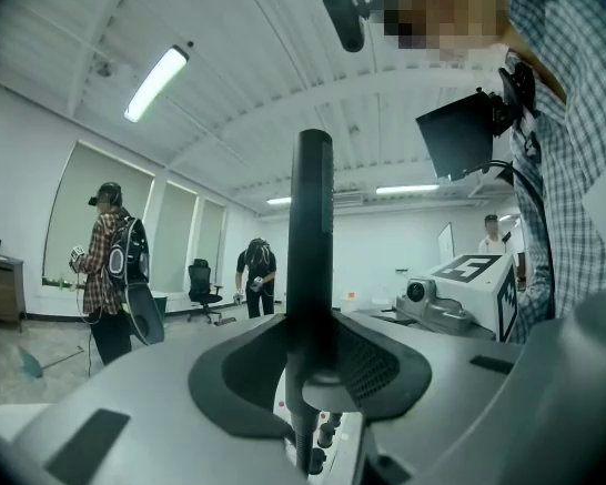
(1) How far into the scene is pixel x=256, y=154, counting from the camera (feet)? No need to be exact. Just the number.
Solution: 8
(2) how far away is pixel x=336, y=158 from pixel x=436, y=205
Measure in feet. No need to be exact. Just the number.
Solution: 10
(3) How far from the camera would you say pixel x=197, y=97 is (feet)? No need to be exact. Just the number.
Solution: 4
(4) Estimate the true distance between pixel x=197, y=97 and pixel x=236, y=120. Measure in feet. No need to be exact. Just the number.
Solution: 2
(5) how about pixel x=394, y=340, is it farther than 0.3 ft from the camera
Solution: no
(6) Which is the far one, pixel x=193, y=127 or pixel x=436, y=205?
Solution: pixel x=436, y=205
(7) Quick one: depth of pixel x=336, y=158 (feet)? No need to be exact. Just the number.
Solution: 9
